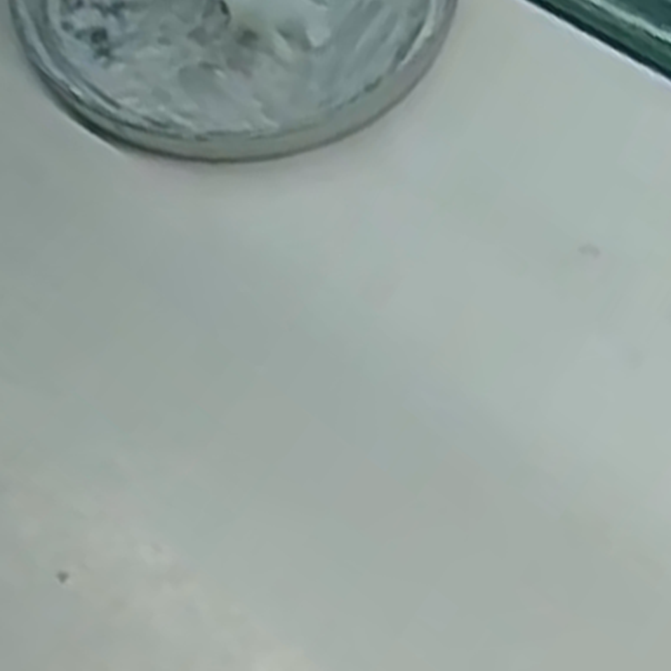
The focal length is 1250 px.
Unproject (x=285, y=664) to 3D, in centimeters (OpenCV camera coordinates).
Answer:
(-1.2, 7.6, 28.5)

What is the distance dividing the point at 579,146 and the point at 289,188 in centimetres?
8.2

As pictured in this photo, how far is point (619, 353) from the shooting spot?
12.71 inches

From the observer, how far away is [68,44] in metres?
0.386

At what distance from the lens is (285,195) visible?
352 mm

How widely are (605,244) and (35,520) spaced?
0.541ft

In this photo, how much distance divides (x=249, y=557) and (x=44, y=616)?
0.050m

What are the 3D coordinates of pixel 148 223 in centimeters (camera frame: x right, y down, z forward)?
(-5.0, -2.9, 34.7)

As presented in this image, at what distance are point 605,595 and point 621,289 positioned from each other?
0.086 m

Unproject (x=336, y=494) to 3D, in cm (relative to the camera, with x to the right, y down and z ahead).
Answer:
(0.0, 3.9, 30.6)

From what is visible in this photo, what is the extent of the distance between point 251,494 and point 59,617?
0.175ft

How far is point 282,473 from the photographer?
1.009 feet

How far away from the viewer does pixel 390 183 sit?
353 millimetres

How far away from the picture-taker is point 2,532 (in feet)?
1.006

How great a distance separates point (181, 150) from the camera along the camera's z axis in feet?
1.173

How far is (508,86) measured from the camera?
365 millimetres

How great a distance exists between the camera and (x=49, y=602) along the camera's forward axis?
0.981 feet

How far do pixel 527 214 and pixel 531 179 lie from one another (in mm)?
12
